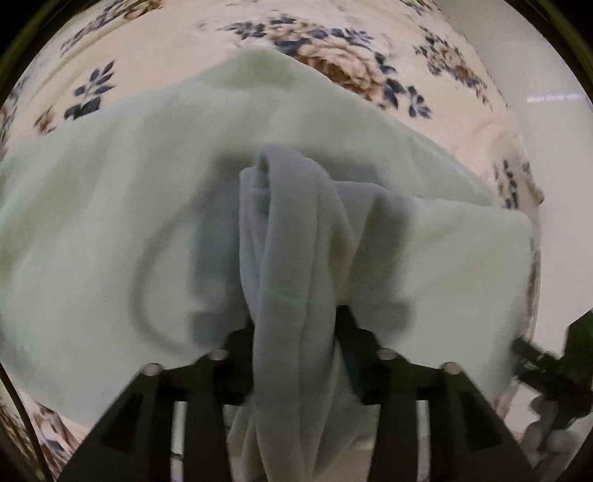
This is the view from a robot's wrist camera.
- pixel (304, 215) depth value: 8.8 centimetres
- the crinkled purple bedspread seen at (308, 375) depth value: Can't see any crinkled purple bedspread
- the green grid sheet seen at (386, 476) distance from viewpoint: Green grid sheet not found
- floral bedspread pixel: (333, 63)
- pixel (233, 154) camera depth: 13.3 centimetres
